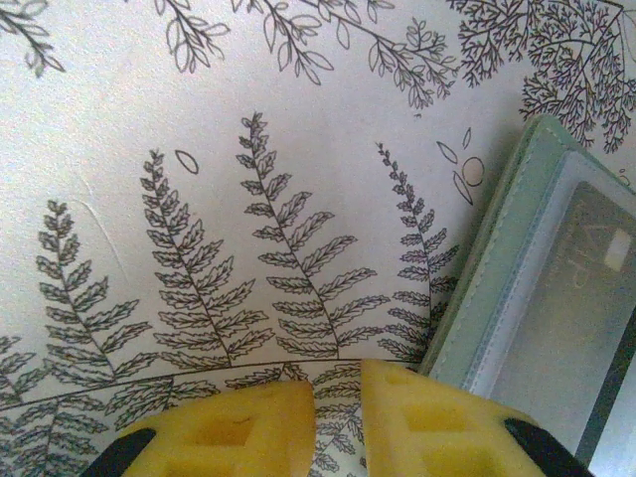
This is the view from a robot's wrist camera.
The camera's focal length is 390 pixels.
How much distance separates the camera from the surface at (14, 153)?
6.1cm

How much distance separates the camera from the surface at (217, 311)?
7.8cm

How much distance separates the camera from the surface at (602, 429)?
12.5cm

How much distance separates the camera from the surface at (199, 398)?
7.7cm

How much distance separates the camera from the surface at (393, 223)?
9.1cm

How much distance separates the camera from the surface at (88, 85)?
6.4cm

